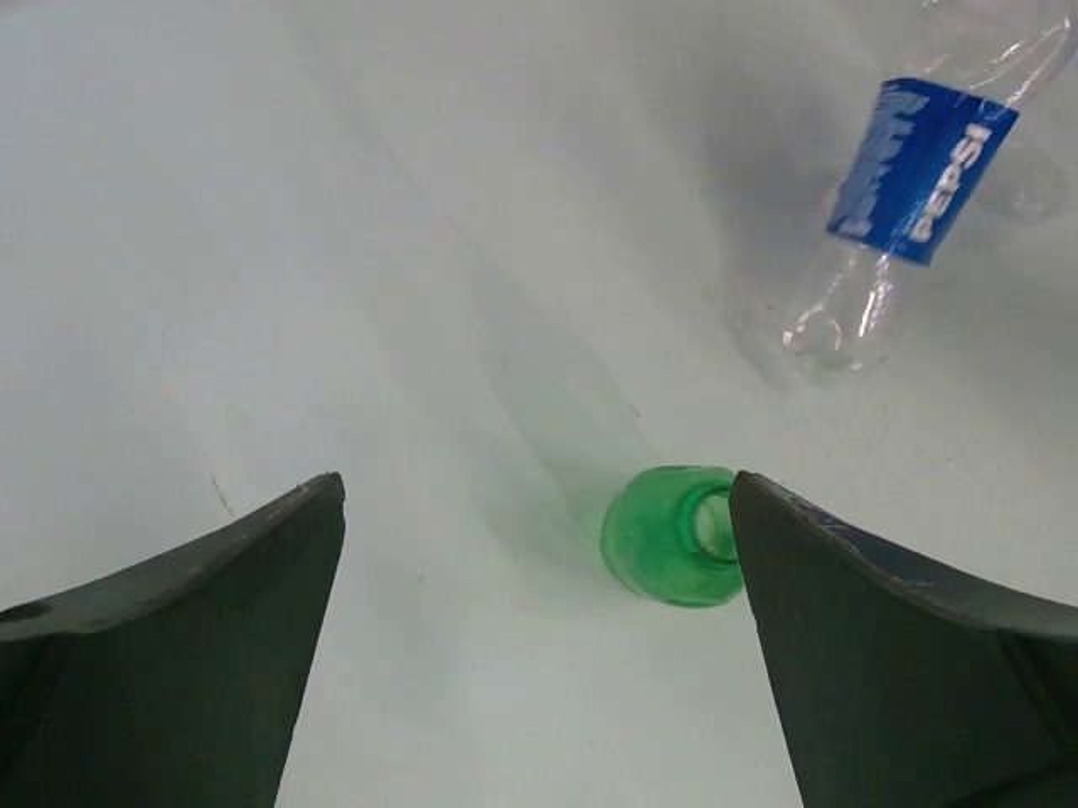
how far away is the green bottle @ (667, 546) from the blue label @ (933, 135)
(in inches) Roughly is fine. Just about 9 inches.
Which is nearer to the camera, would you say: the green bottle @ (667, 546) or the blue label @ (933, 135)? It's the green bottle.
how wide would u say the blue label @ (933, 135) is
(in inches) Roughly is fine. Somewhere near 2 inches.
